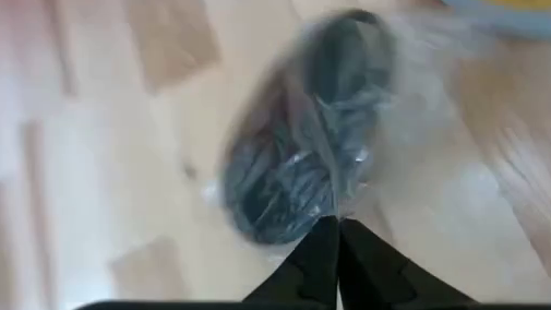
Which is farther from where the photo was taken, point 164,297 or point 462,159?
point 164,297

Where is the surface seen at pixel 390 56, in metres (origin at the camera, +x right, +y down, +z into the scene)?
(0.049, -0.042, 0.148)

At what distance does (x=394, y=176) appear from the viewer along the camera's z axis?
0.460ft

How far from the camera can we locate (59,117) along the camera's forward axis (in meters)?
0.215

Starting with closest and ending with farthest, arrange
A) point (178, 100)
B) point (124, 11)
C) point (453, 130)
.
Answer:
point (453, 130) → point (178, 100) → point (124, 11)

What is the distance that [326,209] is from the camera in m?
0.136

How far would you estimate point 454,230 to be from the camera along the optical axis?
12.8cm

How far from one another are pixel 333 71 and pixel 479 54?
0.061m

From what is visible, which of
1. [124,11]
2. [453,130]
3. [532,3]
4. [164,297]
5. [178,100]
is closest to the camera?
[532,3]

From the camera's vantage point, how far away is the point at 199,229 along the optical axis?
166 millimetres

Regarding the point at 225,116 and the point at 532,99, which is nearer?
the point at 532,99

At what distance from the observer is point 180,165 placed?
7.01 inches

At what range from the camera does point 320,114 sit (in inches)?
5.43

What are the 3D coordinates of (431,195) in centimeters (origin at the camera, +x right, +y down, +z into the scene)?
(6.1, 1.6, 13.3)

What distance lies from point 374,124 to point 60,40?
0.201m

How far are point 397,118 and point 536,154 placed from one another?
2.08 inches

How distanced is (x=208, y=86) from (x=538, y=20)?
0.143m

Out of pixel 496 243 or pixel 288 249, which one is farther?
pixel 288 249

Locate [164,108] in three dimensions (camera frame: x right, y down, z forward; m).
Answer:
(-0.057, -0.024, 0.190)

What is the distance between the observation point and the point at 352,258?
0.079 meters

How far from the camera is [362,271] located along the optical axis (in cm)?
7.2

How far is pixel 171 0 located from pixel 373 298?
0.196m

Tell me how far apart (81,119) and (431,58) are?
0.186 metres
